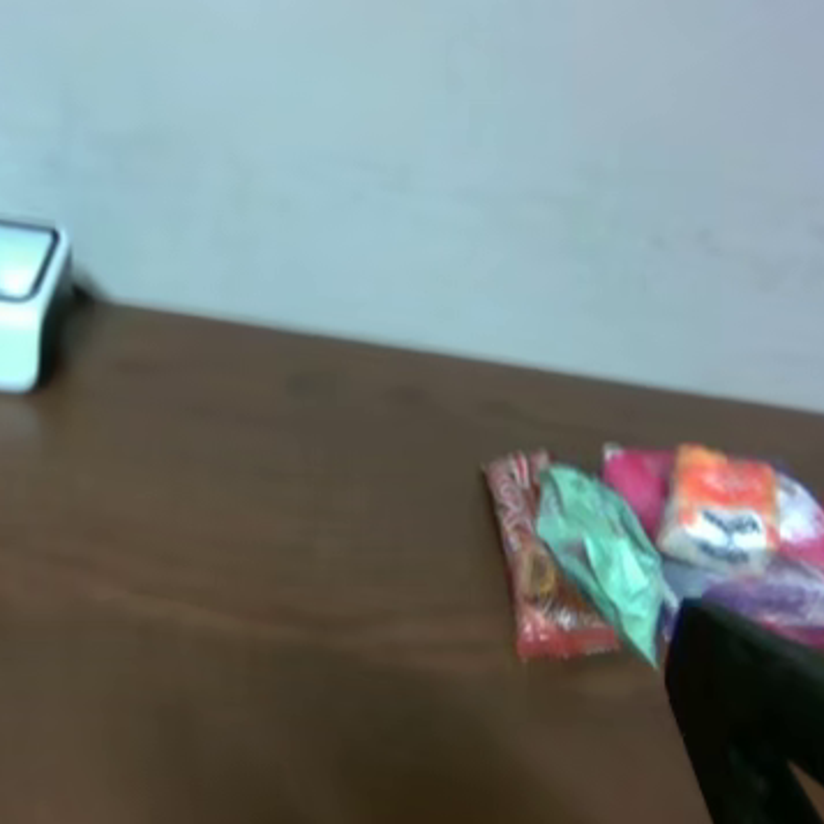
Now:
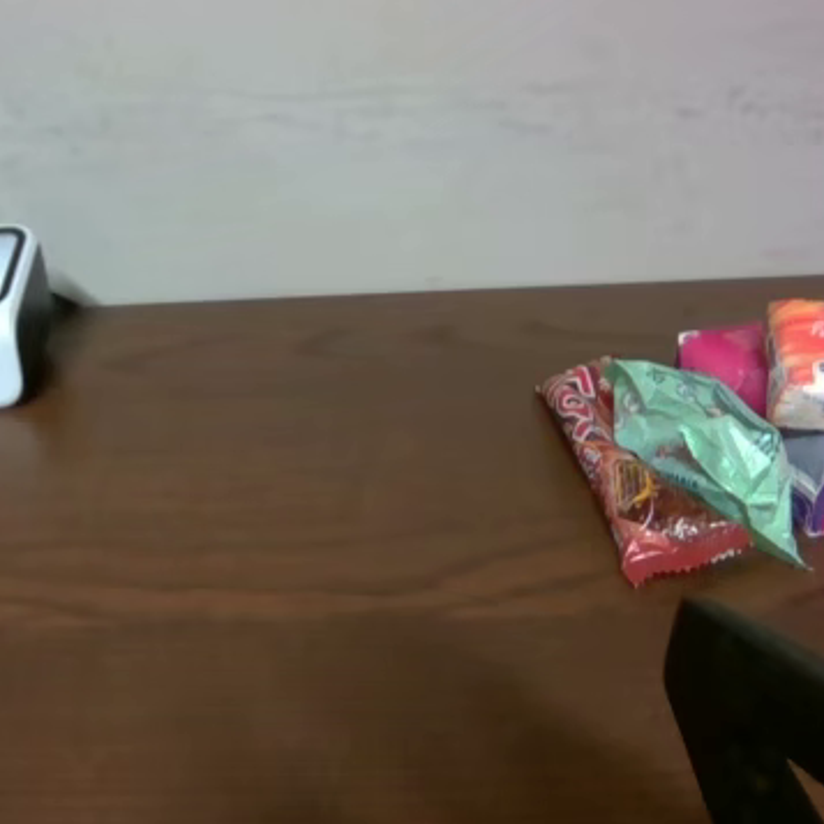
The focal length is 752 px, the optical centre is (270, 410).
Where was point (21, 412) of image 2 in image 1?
[30, 398]
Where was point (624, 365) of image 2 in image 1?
[554, 472]
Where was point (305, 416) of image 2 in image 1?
[281, 453]
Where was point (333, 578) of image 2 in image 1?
[283, 609]
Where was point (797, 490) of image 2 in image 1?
[664, 607]
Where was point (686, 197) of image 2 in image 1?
[646, 314]
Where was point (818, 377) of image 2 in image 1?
[699, 522]
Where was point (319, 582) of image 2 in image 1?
[271, 611]
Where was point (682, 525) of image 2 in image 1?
[570, 618]
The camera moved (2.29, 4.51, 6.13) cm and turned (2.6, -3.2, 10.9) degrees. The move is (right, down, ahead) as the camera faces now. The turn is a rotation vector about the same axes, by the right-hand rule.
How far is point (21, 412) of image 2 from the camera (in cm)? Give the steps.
In image 1: (30, 398)
Lens distortion: small
Without the rotation = (30, 398) rotated by (-2.6, 3.2, -10.9) degrees = (80, 473)
Shift in y = 473 - 412 = 61 px
Pixels from centre = 473 - 410 = 63 px
Depth = (focal length * move down - pixels from centre * move ahead) / shift = (752 * 4.51 - 63 * 6.13) / 61 = (3391.52 - 386.19) / 61 = 3005.33 / 61 = 49.3 cm
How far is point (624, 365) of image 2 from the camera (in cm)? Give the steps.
In image 1: (554, 472)
Lens distortion: small
Without the rotation = (554, 472) rotated by (-2.6, 3.2, -10.9) degrees = (614, 448)
Shift in y = 448 - 365 = 83 px
Pixels from centre = 448 - 410 = 38 px
Depth = (focal length * move down - pixels from centre * move ahead) / shift = (752 * 4.51 - 38 * 6.13) / 83 = (3391.52 - 232.94) / 83 = 3158.58 / 83 = 38.1 cm
